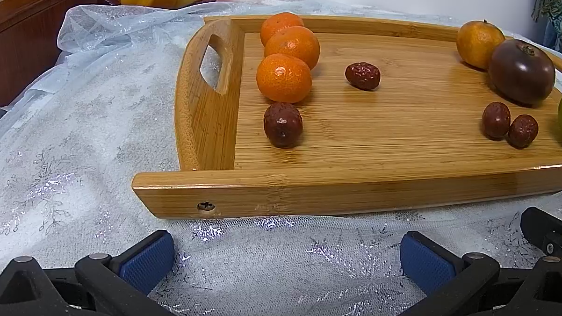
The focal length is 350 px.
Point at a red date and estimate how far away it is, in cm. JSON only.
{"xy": [283, 124], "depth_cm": 18.6}
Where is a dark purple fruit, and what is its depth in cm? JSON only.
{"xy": [522, 71], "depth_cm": 23.5}
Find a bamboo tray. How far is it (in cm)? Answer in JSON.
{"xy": [385, 179], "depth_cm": 14.9}
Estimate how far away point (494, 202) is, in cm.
17.2
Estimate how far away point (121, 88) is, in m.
0.27
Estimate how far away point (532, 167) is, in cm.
15.8
